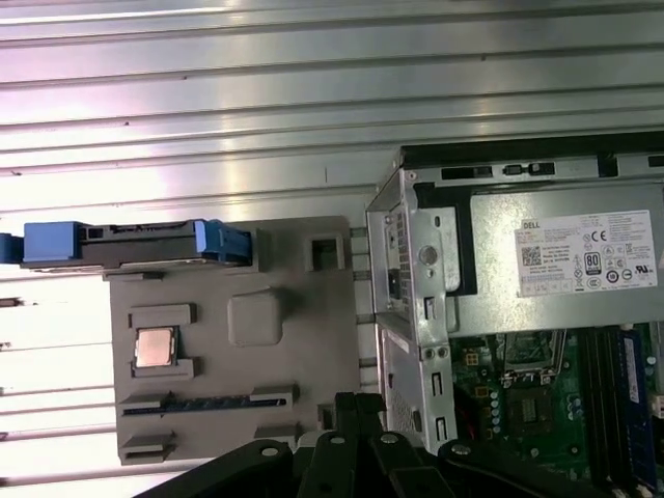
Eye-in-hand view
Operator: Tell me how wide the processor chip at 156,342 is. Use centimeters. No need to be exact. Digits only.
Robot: 3
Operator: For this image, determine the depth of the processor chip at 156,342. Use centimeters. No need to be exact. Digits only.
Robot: 36
